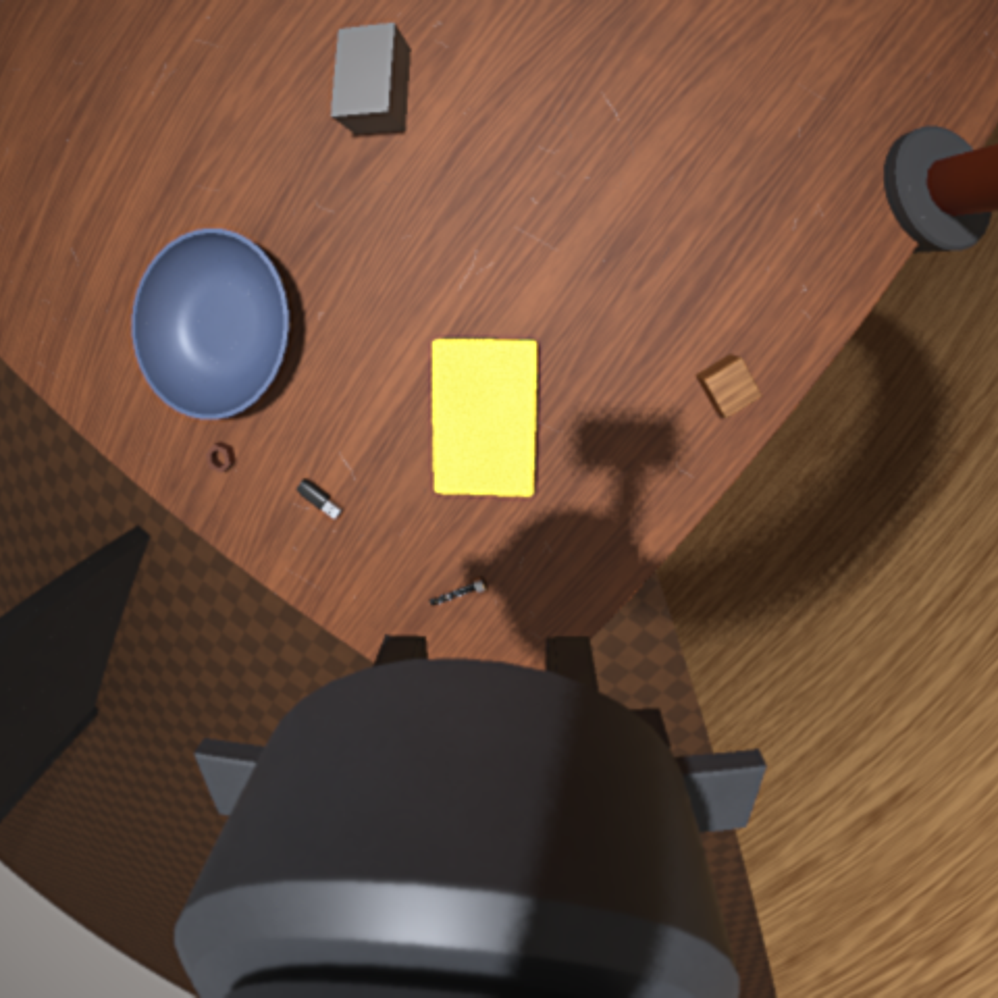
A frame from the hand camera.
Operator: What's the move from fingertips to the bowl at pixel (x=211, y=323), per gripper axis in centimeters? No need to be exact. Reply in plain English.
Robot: 21 cm left, 9 cm up and 26 cm forward from the fingertips.
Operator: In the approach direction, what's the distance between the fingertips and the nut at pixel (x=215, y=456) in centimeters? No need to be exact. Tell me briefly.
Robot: 26 cm in the pointing direction.
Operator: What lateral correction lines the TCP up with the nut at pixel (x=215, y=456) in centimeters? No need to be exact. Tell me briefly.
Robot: Something like 22 cm left.
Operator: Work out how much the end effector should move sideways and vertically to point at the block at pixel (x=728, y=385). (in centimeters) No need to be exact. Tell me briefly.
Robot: Roughly 13 cm right and 4 cm up.
